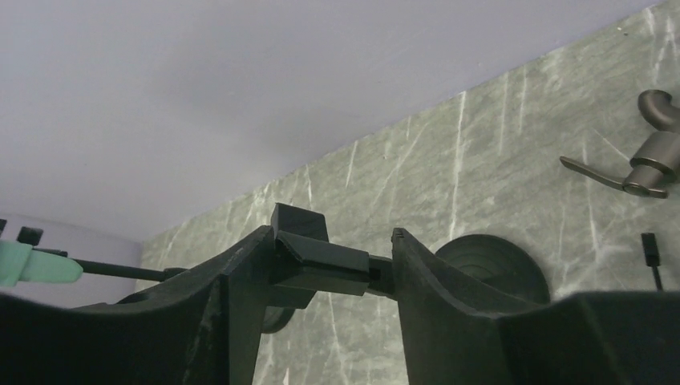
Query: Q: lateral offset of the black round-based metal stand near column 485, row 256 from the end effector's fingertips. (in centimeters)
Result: 12.6 centimeters to the right.
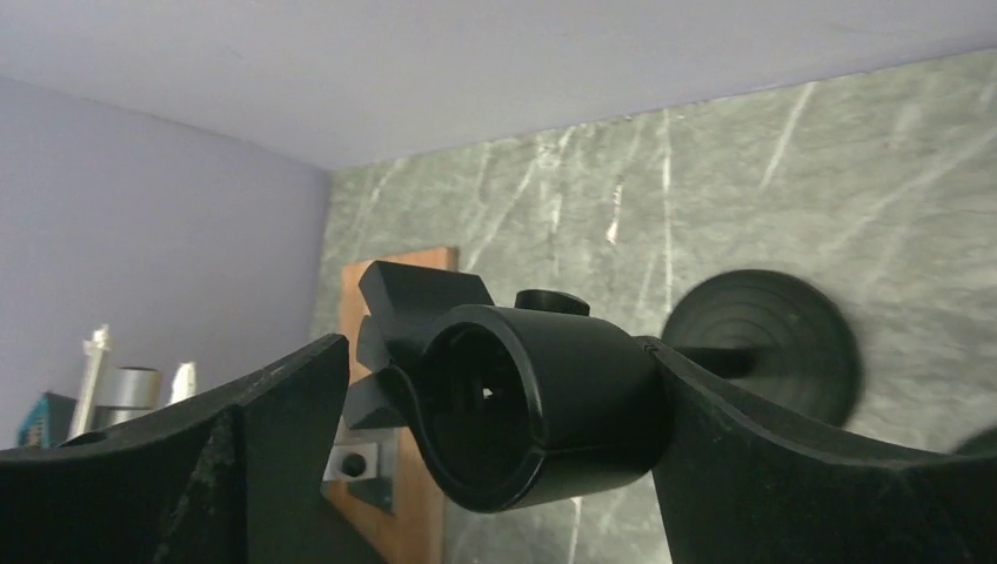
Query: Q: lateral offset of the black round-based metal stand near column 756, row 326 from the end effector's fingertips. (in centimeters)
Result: 14.3 centimeters to the right.
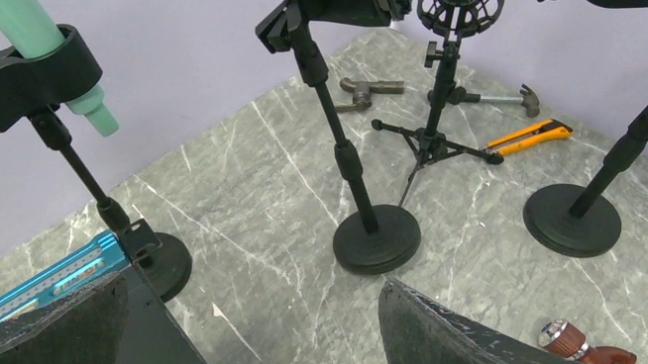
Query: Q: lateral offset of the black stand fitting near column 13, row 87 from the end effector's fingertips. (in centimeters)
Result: 18.7 centimeters to the left.
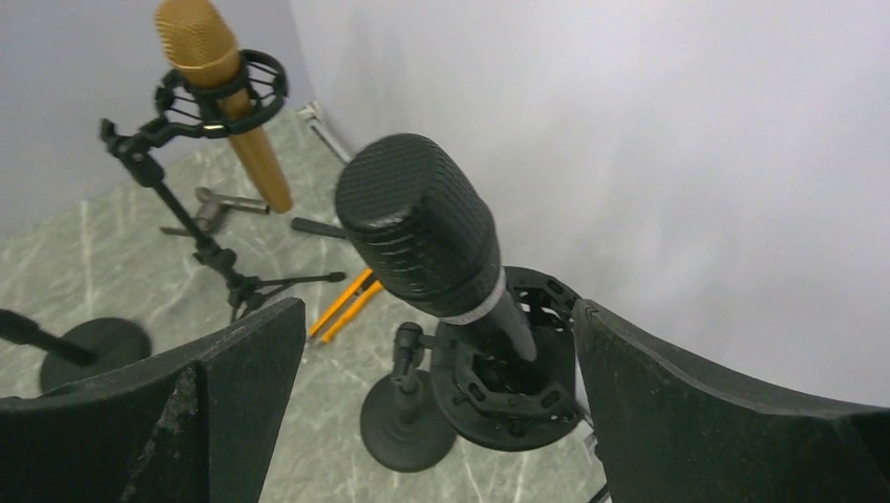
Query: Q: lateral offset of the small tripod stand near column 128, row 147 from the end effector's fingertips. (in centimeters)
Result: 22.2 centimeters to the left.
